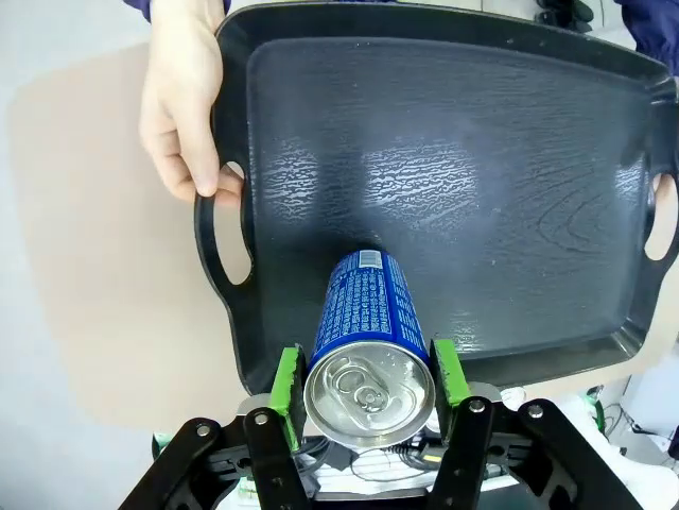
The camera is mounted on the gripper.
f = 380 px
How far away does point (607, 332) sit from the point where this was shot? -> Its depth is about 13.0 in.
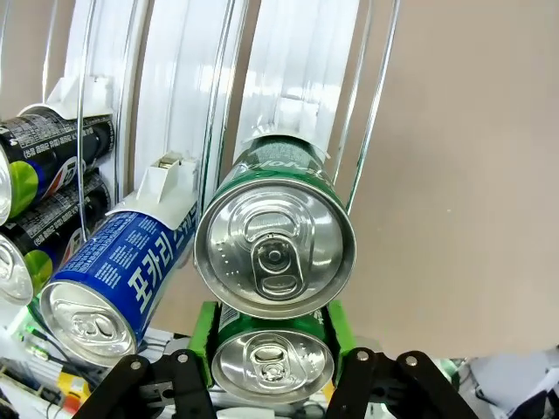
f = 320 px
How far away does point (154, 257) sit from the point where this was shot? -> Its depth is about 5.9 in.
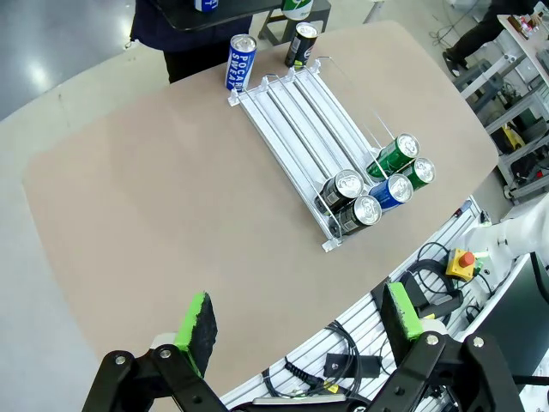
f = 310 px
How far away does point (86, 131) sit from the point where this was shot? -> Its depth is about 21.8 in.
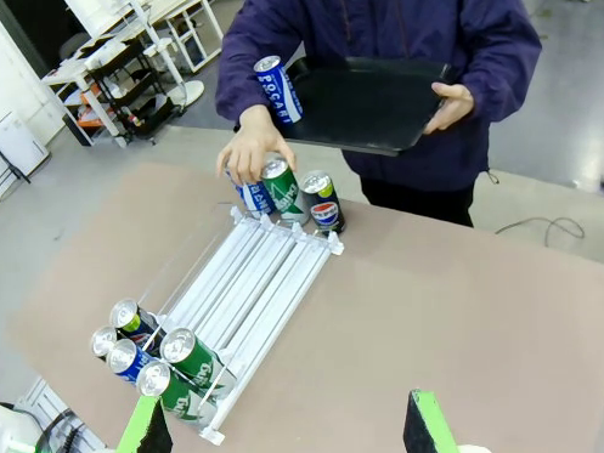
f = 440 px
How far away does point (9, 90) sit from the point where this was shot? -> Its depth is about 126.7 in.
